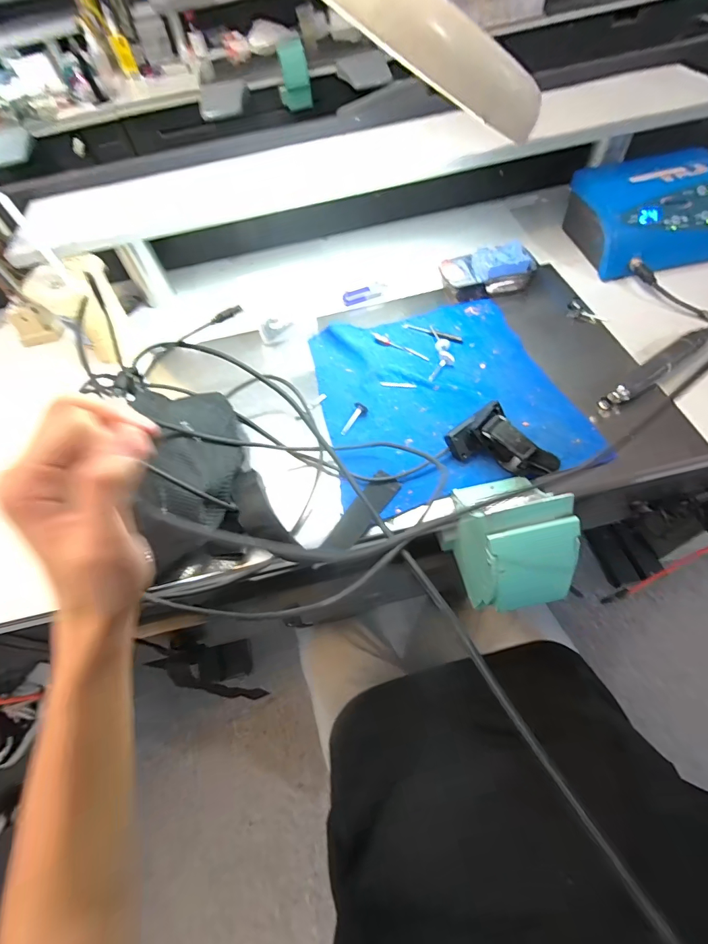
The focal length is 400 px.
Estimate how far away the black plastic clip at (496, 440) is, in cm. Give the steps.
Edge pixels: (485, 406), (555, 471)
Physical span across the view ≈ 10.0 cm
Span in pixels = sqrt((555 - 485)^2 + (471 - 406)^2) = 96 px
Distance = focal length * physical span / span in pixels = 400 * 10.0 / 96 = 41.7 cm
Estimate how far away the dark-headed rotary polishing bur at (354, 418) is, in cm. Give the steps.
Edge pixels: (361, 403), (344, 435)
Physical span across the view ≈ 4.3 cm
Span in pixels = sqrt((361 - 344)^2 + (435 - 403)^2) = 36 px
Distance = focal length * physical span / span in pixels = 400 * 4.3 / 36 = 47.8 cm
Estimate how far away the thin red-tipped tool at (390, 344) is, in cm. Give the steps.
Edge pixels: (373, 337), (428, 357)
Physical span across the view ≈ 7.8 cm
Span in pixels = sqrt((428 - 373)^2 + (357 - 337)^2) = 59 px
Distance = focal length * physical span / span in pixels = 400 * 7.8 / 59 = 52.9 cm
